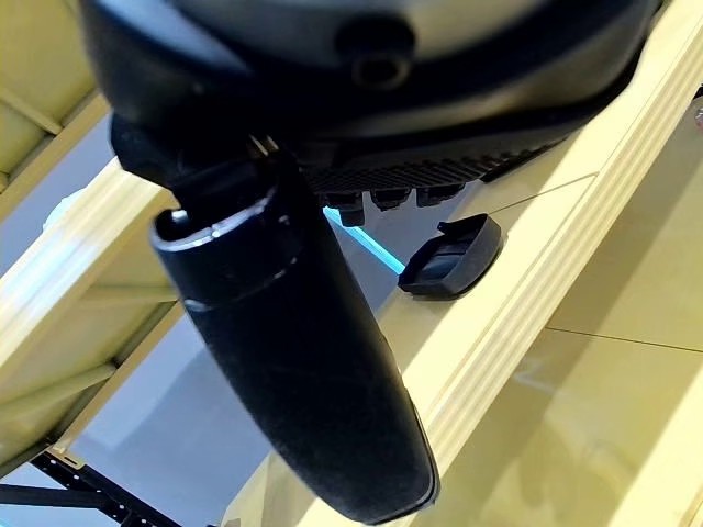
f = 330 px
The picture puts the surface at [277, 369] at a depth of 7 centimeters.
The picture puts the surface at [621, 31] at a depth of 6 centimeters.
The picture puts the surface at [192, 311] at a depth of 6 centimeters.
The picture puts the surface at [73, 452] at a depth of 69 centimeters.
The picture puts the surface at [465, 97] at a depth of 6 centimeters.
